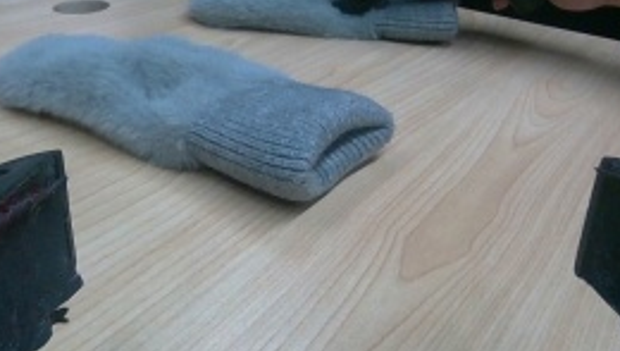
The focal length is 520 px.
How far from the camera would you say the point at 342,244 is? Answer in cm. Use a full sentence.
From the lens, the point at 342,244 is about 20.5 cm away.
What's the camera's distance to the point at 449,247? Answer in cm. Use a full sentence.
The point at 449,247 appears at a camera distance of 20.8 cm.
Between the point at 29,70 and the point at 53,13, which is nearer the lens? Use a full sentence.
From the camera's viewpoint, the closer of the point at 53,13 and the point at 29,70 is the point at 29,70.
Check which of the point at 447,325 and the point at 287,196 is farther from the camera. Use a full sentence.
For the point at 447,325 versus the point at 287,196, the deeper object is the point at 287,196.
